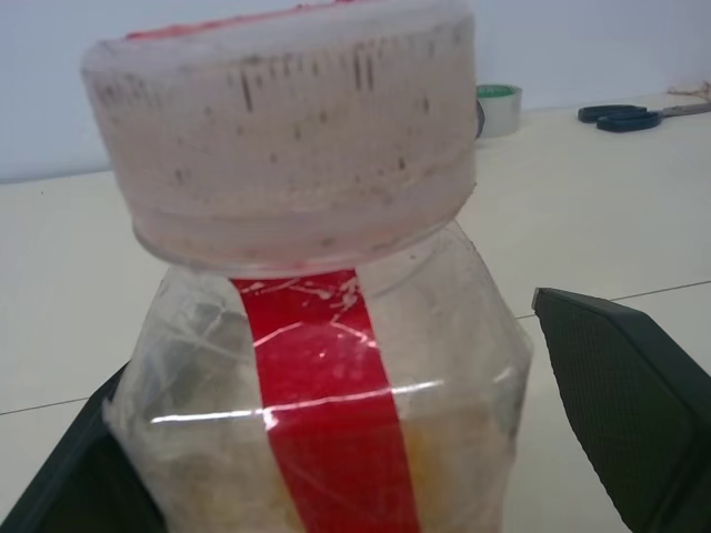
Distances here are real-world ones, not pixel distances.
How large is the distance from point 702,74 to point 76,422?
813 mm

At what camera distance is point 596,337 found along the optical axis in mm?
75

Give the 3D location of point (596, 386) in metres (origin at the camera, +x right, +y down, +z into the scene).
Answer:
(0.041, 0.020, 0.074)

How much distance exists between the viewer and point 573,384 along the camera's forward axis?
0.267 feet

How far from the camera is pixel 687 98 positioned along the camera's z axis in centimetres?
57.5

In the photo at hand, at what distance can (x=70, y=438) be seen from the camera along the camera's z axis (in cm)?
6.5

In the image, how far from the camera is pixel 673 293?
23.8 cm

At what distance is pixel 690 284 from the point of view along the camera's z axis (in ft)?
0.799

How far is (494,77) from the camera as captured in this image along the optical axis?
53.2 cm

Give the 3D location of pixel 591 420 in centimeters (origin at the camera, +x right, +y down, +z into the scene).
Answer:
(4.1, 2.6, 7.5)

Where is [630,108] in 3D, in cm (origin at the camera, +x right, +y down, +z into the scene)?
(33.3, -19.5, 52.3)

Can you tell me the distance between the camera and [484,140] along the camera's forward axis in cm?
47.9

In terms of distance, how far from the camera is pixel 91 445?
0.205ft
